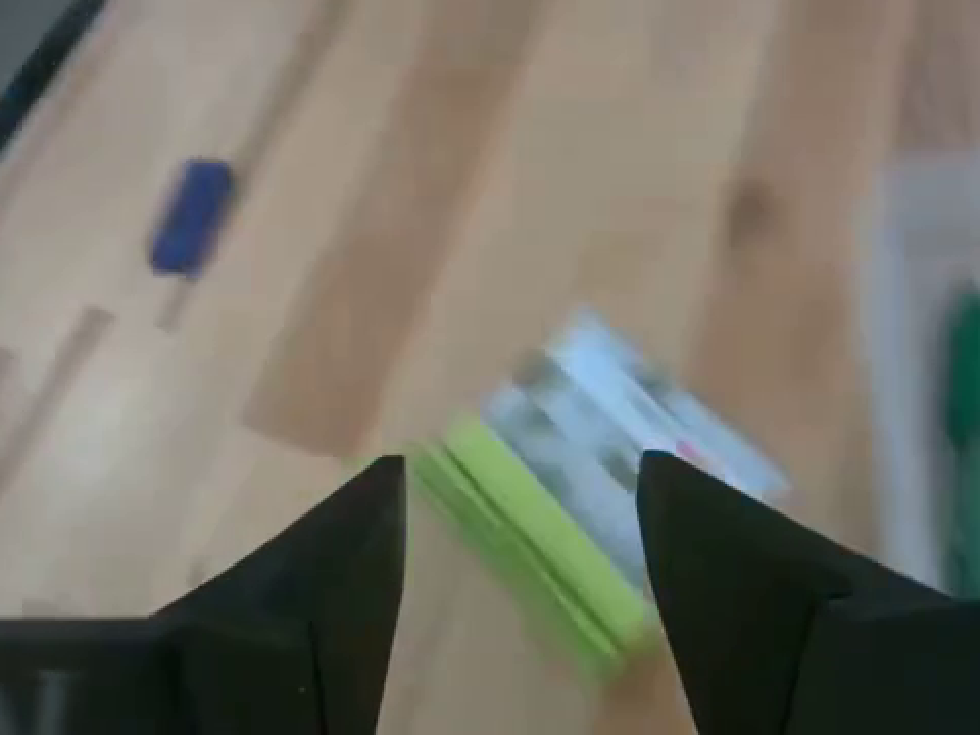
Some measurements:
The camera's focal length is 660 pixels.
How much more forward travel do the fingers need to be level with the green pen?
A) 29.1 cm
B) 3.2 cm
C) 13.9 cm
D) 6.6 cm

D

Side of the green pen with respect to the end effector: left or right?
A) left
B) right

B

